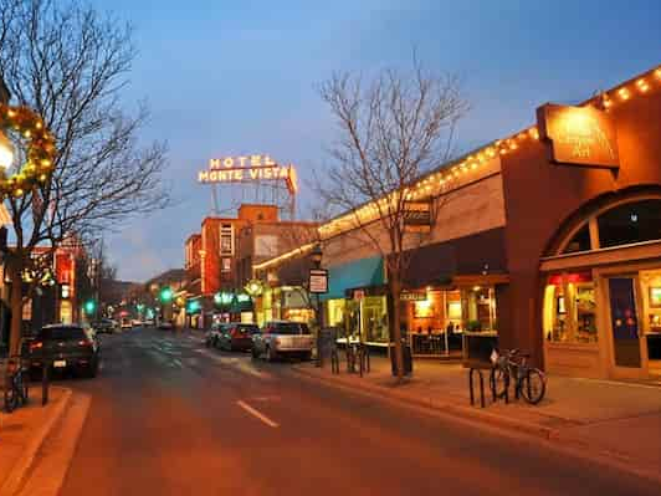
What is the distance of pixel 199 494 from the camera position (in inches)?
261

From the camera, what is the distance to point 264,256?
54587 millimetres

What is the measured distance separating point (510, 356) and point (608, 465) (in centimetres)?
477

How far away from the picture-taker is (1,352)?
30161 mm

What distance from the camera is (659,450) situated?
8.27 metres

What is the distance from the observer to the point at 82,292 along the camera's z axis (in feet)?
184

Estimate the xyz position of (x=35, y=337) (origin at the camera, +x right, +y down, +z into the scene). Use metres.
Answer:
(-9.53, 2.89, 19.33)

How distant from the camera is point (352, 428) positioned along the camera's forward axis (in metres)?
10.5

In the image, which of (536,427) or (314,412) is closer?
(536,427)

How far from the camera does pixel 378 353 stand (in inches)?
1051

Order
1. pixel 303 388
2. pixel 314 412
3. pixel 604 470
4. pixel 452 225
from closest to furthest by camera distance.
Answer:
pixel 604 470, pixel 314 412, pixel 303 388, pixel 452 225

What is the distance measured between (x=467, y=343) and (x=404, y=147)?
288 inches

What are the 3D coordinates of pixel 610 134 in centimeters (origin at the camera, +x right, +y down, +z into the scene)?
(663, -268, 1452)

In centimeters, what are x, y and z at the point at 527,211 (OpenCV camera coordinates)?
(556, -102, 1725)

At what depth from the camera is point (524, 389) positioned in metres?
12.9

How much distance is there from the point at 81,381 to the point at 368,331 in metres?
13.1

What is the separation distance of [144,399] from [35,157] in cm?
636

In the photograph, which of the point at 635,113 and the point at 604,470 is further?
the point at 635,113

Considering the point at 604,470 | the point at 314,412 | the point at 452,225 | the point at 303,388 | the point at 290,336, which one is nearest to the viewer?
the point at 604,470

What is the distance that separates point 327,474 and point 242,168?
66308 mm

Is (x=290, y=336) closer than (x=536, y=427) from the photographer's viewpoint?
No

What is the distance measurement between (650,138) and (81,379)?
56.7 ft

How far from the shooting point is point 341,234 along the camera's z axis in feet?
101
